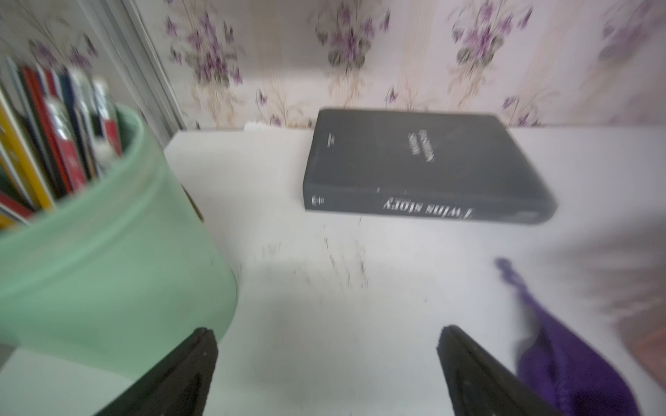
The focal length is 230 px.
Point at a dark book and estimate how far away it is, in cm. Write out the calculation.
Position in the image: (415, 162)
Edges: (309, 156), (535, 171)
Size in the image = √((535 − 309)² + (171 − 156)²) = 226 px
True size ≈ 26.9 cm
Depth = focal length × true size / size in the image = 230 × 26.9 / 226 = 27.4 cm
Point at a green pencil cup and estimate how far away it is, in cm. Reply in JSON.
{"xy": [108, 269], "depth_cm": 10.9}
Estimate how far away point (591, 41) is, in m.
0.37
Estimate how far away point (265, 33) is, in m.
0.36
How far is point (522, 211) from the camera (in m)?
0.24
